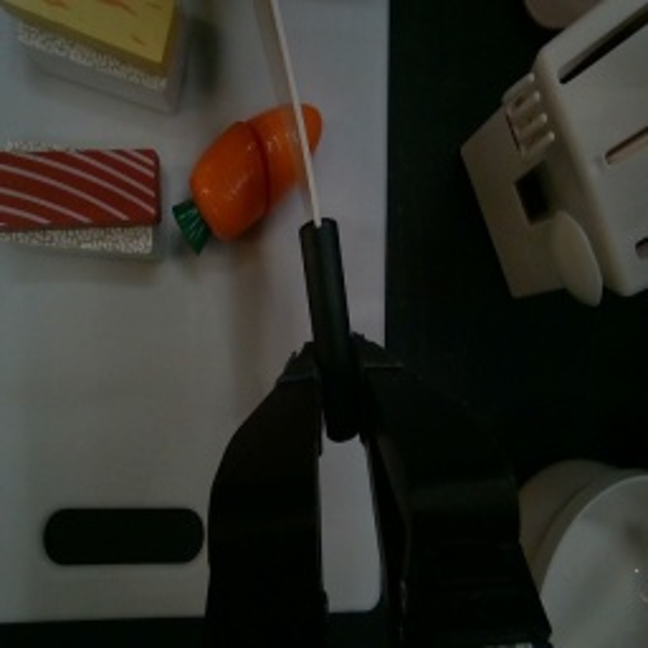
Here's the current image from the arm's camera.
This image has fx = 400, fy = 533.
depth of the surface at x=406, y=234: 0.236 meters
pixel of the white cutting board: x=153, y=380
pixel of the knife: x=325, y=284
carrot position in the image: x=234, y=173
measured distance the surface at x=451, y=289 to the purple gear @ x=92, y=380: not visible
